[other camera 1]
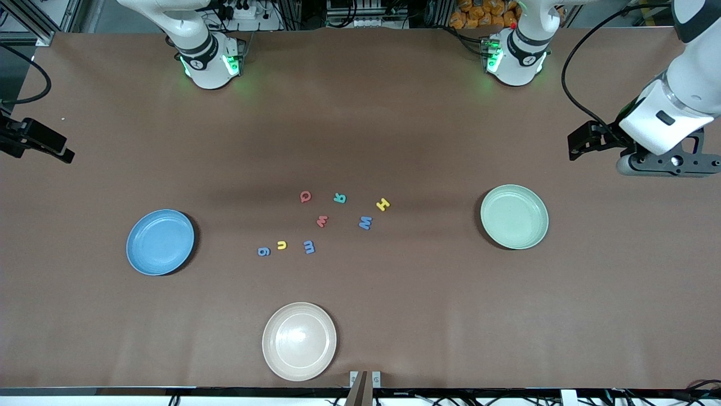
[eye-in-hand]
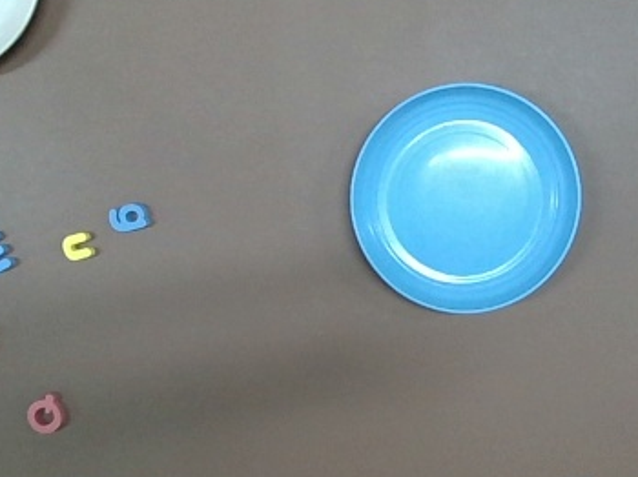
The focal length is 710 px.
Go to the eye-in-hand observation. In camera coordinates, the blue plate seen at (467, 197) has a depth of 24 inches.
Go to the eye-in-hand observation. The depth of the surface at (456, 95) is 23 inches.
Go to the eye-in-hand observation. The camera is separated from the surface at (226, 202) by 26 inches.
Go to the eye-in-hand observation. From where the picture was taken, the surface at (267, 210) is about 25 inches away.
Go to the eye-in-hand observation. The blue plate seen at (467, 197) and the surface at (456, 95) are 3 inches apart.
